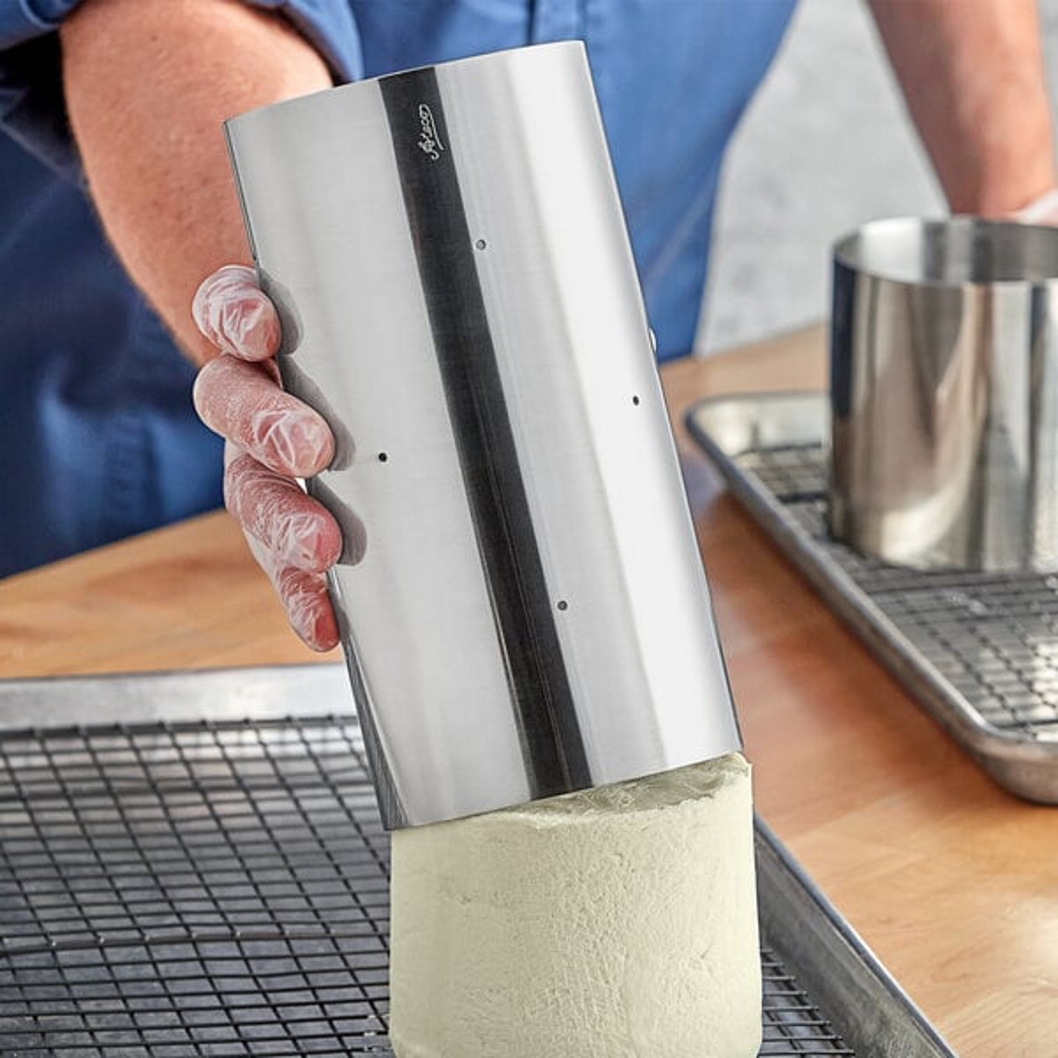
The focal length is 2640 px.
Quick one: depth of the shiny metal cylinder at <487, 434>? (in millimetres)
643mm

need distance the point at <312, 240> to the shiny metal cylinder at <487, 434>
(in millimetres)
64mm

Under 1800mm from the camera, the point at <889, 870>?
Yes

